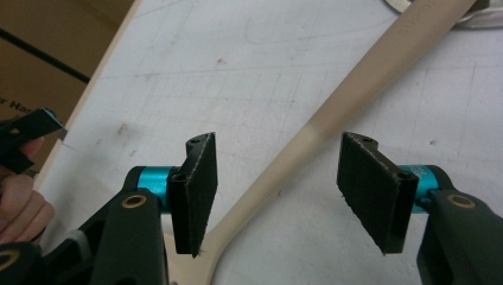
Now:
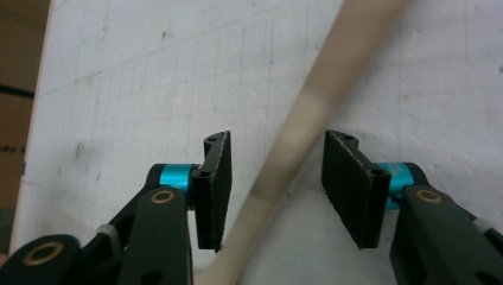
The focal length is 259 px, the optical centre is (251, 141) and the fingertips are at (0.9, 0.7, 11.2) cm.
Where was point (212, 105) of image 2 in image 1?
[242, 120]
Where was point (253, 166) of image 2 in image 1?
[259, 170]
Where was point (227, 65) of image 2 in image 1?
[260, 95]
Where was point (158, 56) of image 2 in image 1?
[210, 75]
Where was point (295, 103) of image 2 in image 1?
[298, 133]
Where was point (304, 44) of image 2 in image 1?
[318, 95]
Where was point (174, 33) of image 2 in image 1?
[228, 62]
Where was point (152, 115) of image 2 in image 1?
[193, 116]
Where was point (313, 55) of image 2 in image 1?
[321, 103]
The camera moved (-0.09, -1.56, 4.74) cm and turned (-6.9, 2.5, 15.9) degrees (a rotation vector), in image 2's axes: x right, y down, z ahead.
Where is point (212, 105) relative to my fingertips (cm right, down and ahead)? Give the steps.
Match in image 1: (242, 120)
Lens distortion: small
Without the rotation = (242, 120) rotated by (6.9, -2.5, -15.9) degrees = (221, 93)
Parallax in y = 93 - 105 = -12 px
Pixels from centre = 93 - 141 = -48 px
Depth = (focal length * move down - pixels from centre * move ahead) / parallax = (259 * (-1.56) - (-48) * 4.74) / (-12) = (-404.04 - (-227.52)) / (-12) = -176.52 / (-12) = 14.7 cm
Right of the camera = (x - centre x) * depth / focal length = (212 - 251) * 14.7 / 259 = -2.2 cm
Down from the camera = (y - centre y) * depth / focal length = (105 - 141) * 14.7 / 259 = -2.0 cm
Offset = (right, down, depth) - fingertips = (-2.2, -2.0, 14.7) - (0.9, 0.7, 11.2) = (-3.1, -2.7, 3.5) cm
Between the fingers? no
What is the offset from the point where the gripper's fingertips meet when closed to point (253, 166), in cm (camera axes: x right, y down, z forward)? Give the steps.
Match in image 1: (259, 170)
Lens distortion: small
Without the rotation = (259, 170) rotated by (6.9, -2.5, -15.9) degrees = (251, 137)
Parallax in y = 137 - 166 = -29 px
Pixels from centre = 137 - 141 = -4 px
Depth = (focal length * move down - pixels from centre * move ahead) / parallax = (259 * (-1.56) - (-4) * 4.74) / (-29) = (-404.04 - (-18.96)) / (-29) = -385.08 / (-29) = 13.3 cm
Right of the camera = (x - centre x) * depth / focal length = (253 - 251) * 13.3 / 259 = 0.1 cm
Down from the camera = (y - centre y) * depth / focal length = (166 - 141) * 13.3 / 259 = 1.3 cm
Offset = (right, down, depth) - fingertips = (0.1, 1.3, 13.3) - (0.9, 0.7, 11.2) = (-0.8, 0.6, 2.1) cm
Between the fingers? no
